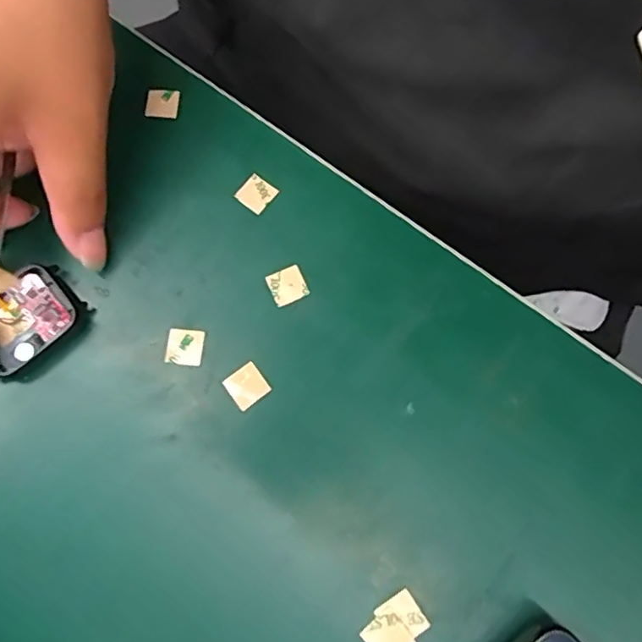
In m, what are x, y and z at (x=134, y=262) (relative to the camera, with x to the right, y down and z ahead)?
(-0.085, -0.027, 0.260)

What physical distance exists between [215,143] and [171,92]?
0.120 feet

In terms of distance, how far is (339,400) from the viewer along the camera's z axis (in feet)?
0.818

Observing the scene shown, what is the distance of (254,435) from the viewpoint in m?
0.245

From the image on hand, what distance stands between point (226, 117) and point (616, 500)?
0.238 meters

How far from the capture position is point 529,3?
0.199 m

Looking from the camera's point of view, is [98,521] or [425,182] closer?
[98,521]

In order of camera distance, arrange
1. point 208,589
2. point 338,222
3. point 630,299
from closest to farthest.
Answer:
point 208,589 → point 338,222 → point 630,299

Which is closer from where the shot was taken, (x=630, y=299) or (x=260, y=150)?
(x=260, y=150)

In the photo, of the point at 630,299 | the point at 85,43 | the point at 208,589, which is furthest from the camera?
the point at 630,299

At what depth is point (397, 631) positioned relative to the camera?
228 millimetres

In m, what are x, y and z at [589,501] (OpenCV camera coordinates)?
(0.105, 0.070, 0.242)

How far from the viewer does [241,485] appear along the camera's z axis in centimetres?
24.1

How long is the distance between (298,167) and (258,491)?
0.472 ft

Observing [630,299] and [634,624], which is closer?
[634,624]

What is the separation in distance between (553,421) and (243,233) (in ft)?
0.508

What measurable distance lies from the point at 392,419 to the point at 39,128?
0.593ft

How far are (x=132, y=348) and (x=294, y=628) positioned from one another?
0.128 m

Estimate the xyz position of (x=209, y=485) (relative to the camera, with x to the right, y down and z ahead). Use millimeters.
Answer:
(-46, 66, 240)

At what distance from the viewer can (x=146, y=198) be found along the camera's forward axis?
26.8cm

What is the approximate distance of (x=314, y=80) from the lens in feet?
0.872

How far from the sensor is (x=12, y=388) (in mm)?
248

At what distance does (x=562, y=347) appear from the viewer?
0.256 meters
